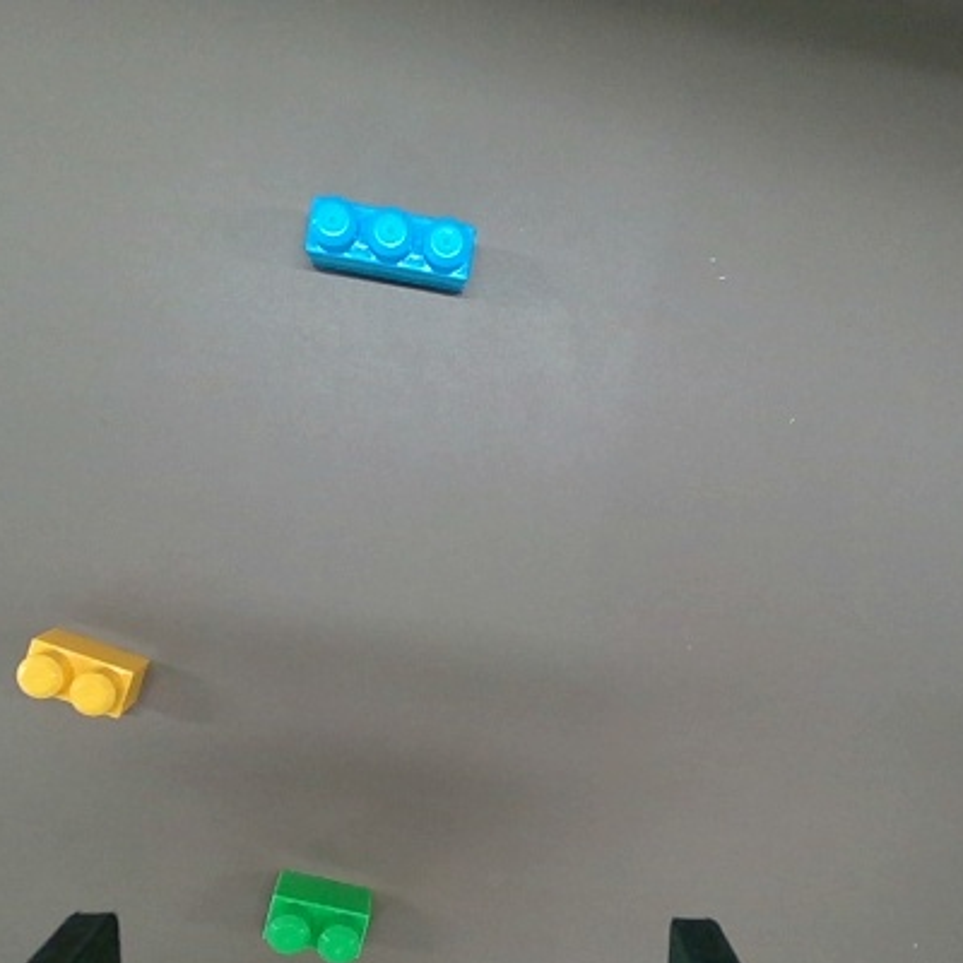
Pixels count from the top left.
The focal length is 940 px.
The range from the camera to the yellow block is 54.5 cm.
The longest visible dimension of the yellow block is 6.7 cm.
